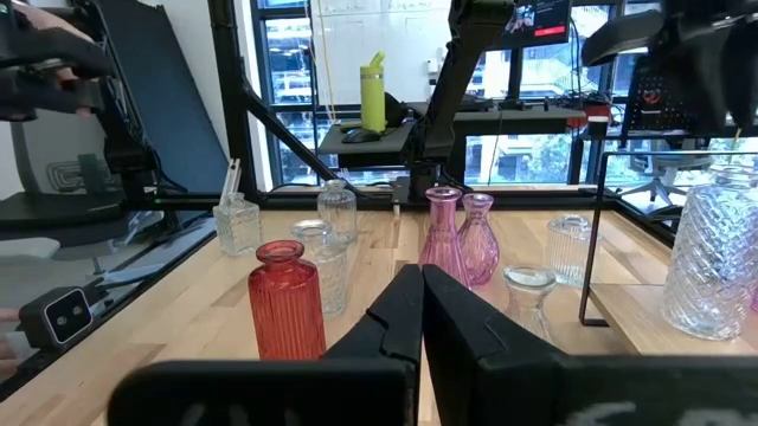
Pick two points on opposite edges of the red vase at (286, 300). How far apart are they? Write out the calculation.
Real span ≈ 4.8 cm
Endpoints: (251, 305), (318, 297)
Span in pixels = √((318 - 251)² + (305 - 297)²) = 67 px
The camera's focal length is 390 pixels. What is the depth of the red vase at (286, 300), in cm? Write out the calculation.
Distance from the camera = focal length · real span / span in pixels = 390 · 4.8 / 67 = 27.9 cm
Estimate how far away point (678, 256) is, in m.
0.31
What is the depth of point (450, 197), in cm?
36.5
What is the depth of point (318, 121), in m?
3.48
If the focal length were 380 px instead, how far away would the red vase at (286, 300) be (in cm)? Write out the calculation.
Distance from the camera = focal length · real span / span in pixels = 380 · 4.8 / 67 = 27.2 cm
